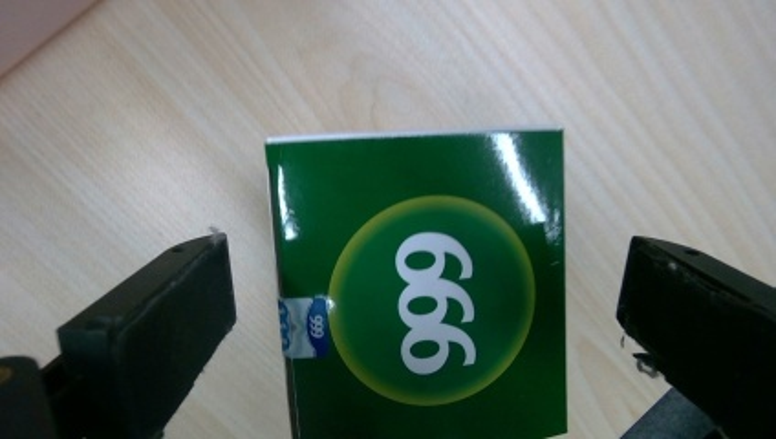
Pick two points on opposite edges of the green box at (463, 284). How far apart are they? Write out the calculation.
True size ≈ 7.1 cm
Edges: (280, 290), (564, 282)
Size in the image = √((564 - 280)² + (290 - 282)²) = 284 px
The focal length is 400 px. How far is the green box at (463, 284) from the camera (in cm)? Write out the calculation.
Distance = focal length × true size / size in the image = 400 × 7.1 / 284 = 10.0 cm
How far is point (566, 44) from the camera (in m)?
0.179
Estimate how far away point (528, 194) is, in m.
0.098
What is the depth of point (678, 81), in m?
0.190
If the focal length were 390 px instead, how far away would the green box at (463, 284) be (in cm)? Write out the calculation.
Distance = focal length × true size / size in the image = 390 × 7.1 / 284 = 9.8 cm
